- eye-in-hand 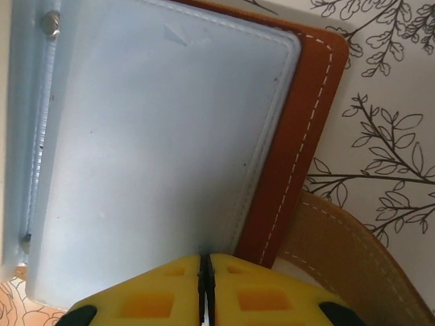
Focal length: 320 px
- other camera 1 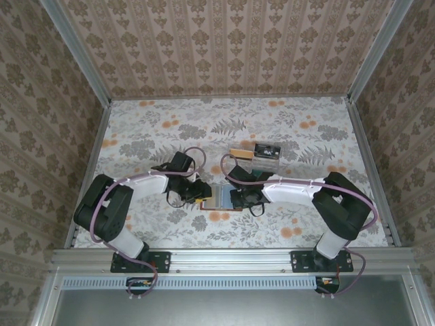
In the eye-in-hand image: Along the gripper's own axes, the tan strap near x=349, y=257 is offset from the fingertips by 3.7 cm right, 1.1 cm up and 0.8 cm back.
